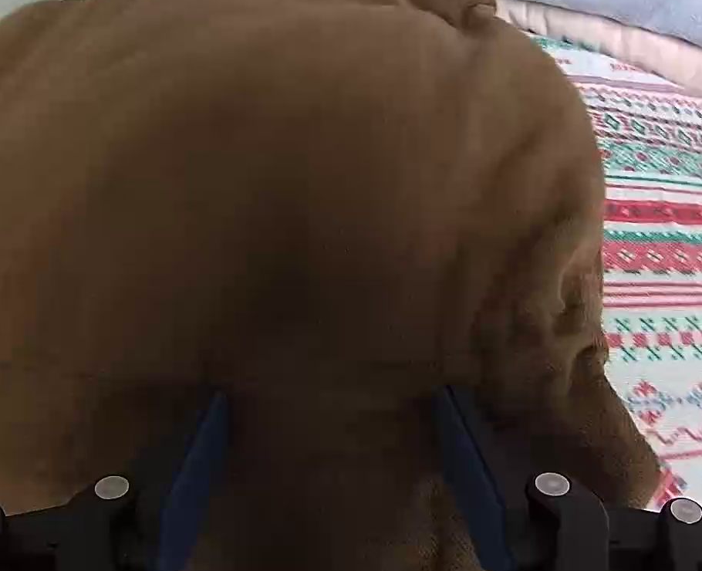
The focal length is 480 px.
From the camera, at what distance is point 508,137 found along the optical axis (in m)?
0.165

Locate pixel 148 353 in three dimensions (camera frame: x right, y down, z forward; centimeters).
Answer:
(-6.6, 2.3, 14.6)

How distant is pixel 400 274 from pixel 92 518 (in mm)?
111

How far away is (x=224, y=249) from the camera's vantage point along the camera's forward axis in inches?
6.10

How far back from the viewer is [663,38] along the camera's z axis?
0.317m

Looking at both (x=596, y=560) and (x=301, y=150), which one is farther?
(x=301, y=150)

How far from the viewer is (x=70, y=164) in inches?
6.63

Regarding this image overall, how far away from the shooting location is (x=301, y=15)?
0.643 feet

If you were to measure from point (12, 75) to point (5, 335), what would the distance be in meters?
0.172

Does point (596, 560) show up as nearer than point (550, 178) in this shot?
Yes

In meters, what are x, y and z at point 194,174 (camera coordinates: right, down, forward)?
(-0.057, -0.041, 0.164)

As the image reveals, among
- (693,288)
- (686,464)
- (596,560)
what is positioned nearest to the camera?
(596,560)

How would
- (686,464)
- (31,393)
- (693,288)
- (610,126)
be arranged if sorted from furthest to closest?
(610,126), (693,288), (686,464), (31,393)

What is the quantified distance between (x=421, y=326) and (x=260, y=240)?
0.060 metres

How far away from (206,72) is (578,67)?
0.324 metres

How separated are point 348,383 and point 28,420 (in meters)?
0.116

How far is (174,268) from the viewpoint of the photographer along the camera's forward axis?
6.05 inches

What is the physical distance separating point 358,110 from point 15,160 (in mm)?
158

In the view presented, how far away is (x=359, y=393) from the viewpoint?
0.456 ft

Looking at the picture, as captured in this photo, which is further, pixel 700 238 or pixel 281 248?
pixel 700 238

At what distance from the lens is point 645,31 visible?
1.059 feet

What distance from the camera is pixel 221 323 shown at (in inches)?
5.84

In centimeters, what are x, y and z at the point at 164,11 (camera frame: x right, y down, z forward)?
(-9.8, -14.4, 20.7)
